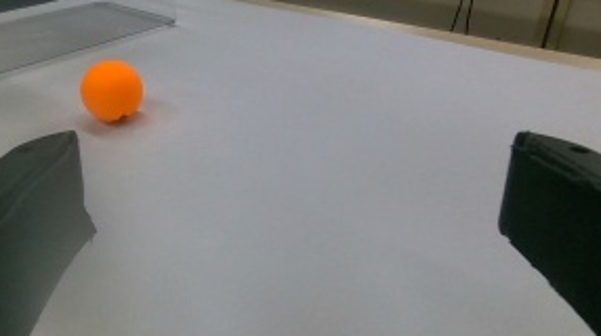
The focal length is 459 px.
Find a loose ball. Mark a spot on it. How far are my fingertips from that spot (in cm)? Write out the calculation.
Where the fingertips would meet: pixel (284, 146), depth ≈ 11.2 cm
Loose ball: pixel (112, 91), depth ≈ 28.4 cm
Ahead = object depth - fingertip depth = 28.4 - 11.2 = 17.2 cm
Right of the fingertips ≈ -9.4 cm
Down from the fingertips ≈ -2.4 cm
Straight-line distance = √(ahead² + right² + down²) = √(17.2² + (-9.4)² + (-2.4)²) = 19.7 cm
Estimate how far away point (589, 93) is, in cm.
32.7
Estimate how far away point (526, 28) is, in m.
1.36
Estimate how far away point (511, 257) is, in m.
0.19
